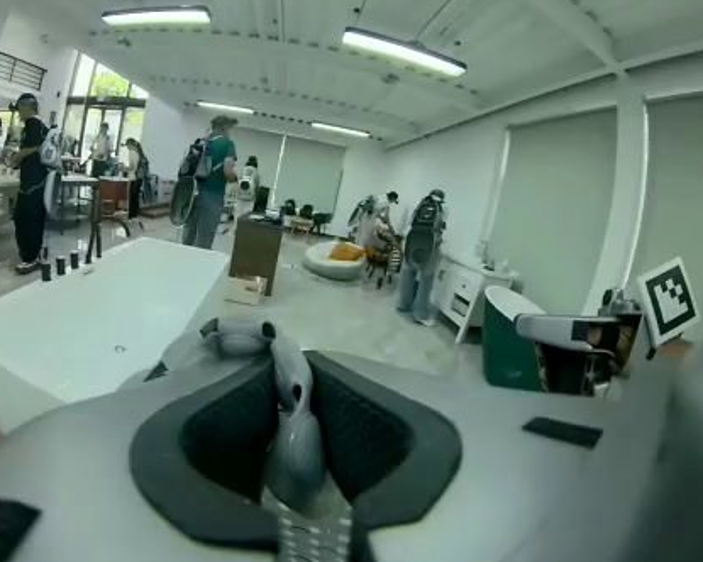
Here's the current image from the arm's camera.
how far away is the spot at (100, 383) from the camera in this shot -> 0.49 m
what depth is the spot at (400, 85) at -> 2.84 m
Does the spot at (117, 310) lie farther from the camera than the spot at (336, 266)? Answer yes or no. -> no
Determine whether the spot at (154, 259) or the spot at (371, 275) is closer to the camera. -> the spot at (154, 259)
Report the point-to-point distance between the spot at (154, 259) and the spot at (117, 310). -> 0.63 m
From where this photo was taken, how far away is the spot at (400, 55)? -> 1.84 m
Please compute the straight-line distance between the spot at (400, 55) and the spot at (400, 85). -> 1.14 m
